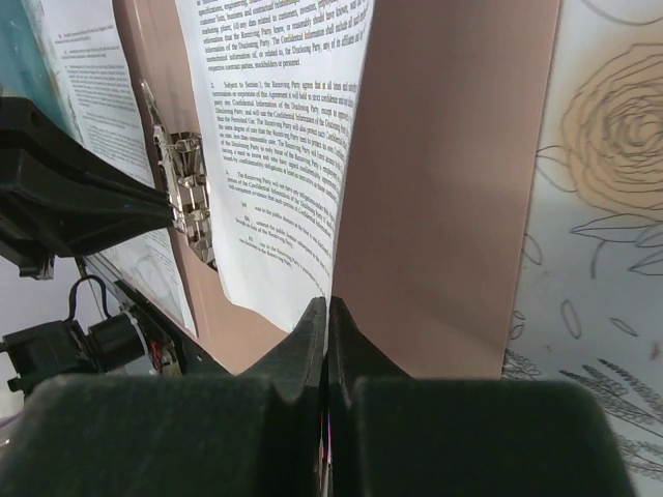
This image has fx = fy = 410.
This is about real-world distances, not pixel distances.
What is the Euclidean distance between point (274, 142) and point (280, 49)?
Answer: About 4.2 centimetres.
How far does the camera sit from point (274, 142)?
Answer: About 19.9 centimetres.
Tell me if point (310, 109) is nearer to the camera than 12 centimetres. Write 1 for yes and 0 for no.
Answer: 0
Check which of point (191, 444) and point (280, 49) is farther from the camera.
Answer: Point (280, 49).
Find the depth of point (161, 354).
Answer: About 49.4 centimetres.
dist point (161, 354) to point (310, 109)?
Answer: About 42.1 centimetres.
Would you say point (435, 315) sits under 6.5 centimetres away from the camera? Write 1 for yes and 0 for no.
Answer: 0
